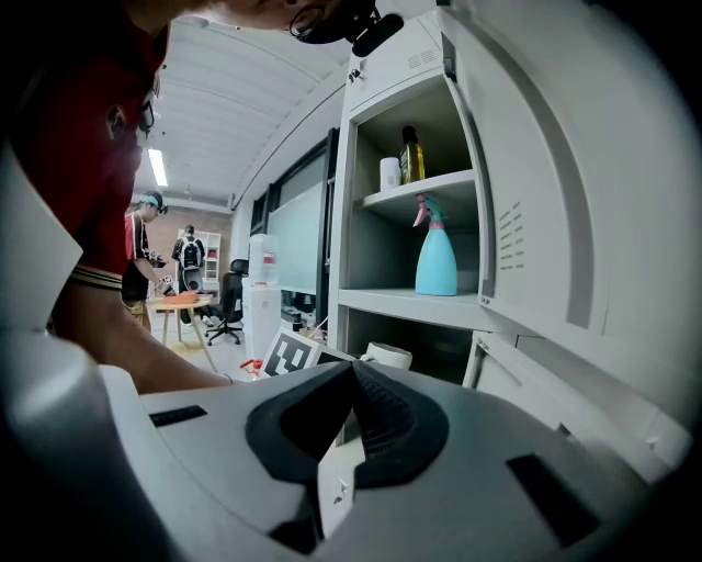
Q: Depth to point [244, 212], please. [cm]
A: Approximately 314.8 cm.
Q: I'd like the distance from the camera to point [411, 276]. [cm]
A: 63.3 cm or so.
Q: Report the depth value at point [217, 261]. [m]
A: Somewhere near 3.441 m.
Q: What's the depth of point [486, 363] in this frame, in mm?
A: Point [486, 363] sits about 151 mm away.
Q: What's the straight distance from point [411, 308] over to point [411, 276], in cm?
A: 43.8 cm
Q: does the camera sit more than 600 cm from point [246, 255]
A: Nope.
